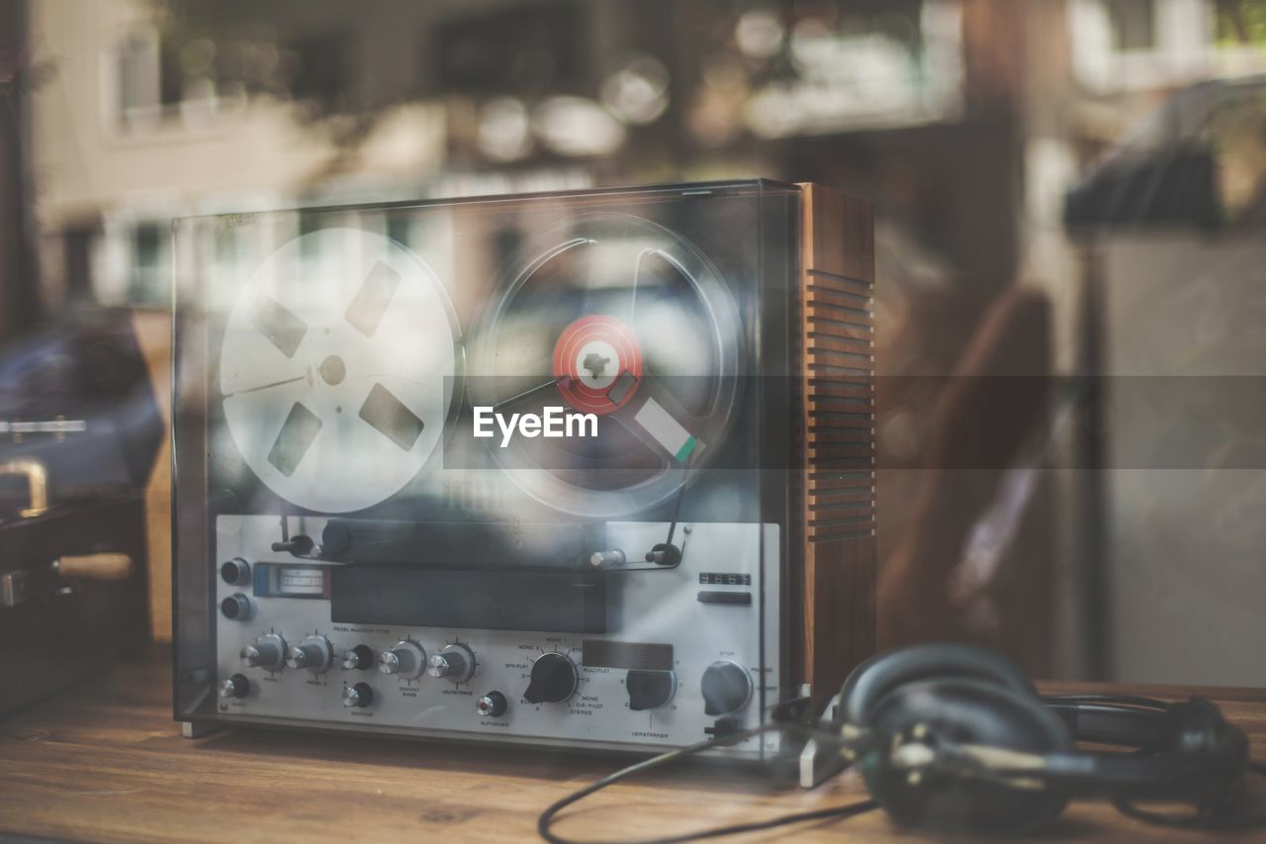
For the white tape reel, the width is 174 mm.
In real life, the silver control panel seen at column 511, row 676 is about 326 mm long.
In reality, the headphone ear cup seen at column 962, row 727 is 102 mm wide.
